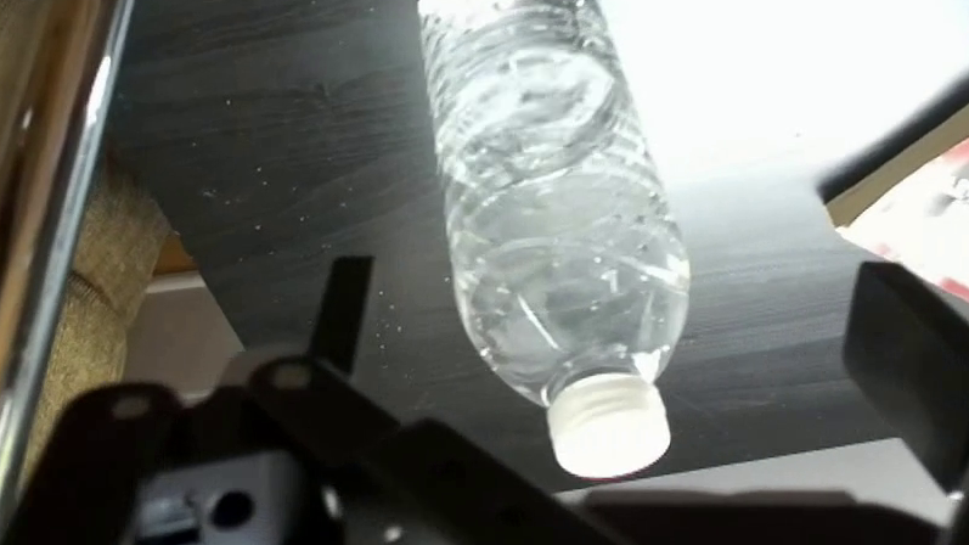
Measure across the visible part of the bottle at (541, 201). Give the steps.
Physical span ≈ 6.0 cm
Endpoints: (447, 235), (651, 163)
Span in the image = √((651 − 447)² + (235 − 163)²) = 216 px
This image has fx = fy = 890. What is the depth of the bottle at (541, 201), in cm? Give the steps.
Depth = focal length × physical span / span in the image = 890 × 6.0 / 216 = 24.7 cm
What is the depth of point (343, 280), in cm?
14.4
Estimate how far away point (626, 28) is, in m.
0.361
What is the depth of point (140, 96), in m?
0.366
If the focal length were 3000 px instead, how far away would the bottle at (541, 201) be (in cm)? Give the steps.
Depth = focal length × physical span / span in the image = 3000 × 6.0 / 216 = 83.3 cm
